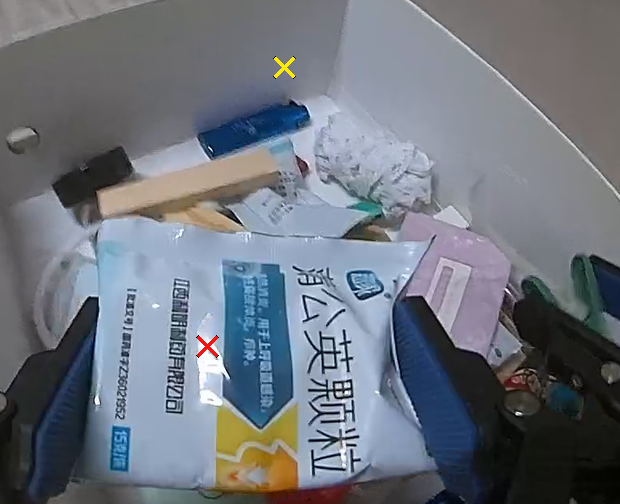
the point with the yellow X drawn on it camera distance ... 12.4 inches.
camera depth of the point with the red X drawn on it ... 4.1 inches.
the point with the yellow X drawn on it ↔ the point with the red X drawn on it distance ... 10.1 inches.
